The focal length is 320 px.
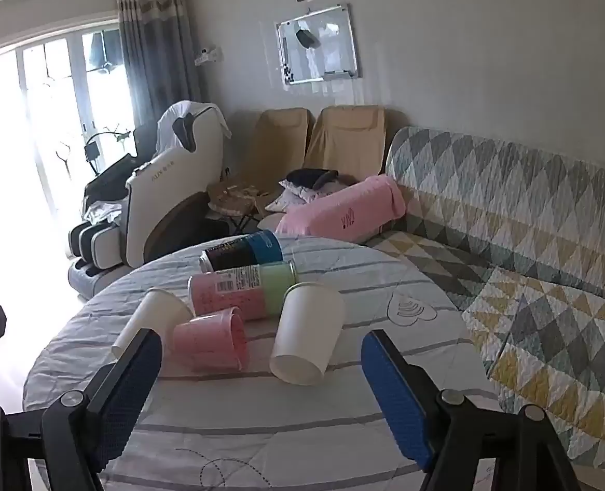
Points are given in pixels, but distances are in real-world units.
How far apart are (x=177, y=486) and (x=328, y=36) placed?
1898 mm

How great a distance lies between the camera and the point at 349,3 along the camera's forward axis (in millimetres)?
1303

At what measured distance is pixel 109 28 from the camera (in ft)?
6.351

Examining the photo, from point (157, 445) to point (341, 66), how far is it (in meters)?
1.784

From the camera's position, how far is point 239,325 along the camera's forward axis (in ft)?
1.021

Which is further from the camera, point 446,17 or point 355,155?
point 355,155

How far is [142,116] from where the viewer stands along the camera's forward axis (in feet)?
7.265

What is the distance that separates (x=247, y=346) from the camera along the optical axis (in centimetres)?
31.7

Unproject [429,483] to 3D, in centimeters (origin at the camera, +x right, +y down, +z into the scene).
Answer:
(2.9, 4.8, 4.9)

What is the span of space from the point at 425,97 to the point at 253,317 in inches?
53.47

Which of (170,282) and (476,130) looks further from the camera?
(476,130)

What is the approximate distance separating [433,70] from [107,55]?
2.569 m

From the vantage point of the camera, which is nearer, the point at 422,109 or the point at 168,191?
the point at 422,109

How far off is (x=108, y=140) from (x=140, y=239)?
99.8 cm

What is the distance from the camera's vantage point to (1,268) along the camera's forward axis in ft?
5.876

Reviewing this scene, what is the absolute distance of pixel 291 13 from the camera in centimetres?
157.9

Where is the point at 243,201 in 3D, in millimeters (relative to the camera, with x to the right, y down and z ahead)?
(-337, -251, 1802)

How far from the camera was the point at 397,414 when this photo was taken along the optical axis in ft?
0.273

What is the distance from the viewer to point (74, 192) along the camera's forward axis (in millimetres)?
2191

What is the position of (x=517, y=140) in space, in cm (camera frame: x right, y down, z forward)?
(89.8, -42.6, 104.5)

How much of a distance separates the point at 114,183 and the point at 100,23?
4.980 ft

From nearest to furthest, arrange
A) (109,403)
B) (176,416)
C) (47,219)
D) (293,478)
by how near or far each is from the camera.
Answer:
(109,403), (293,478), (176,416), (47,219)

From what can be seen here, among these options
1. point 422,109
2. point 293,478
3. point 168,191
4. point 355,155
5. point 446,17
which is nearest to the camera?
point 293,478
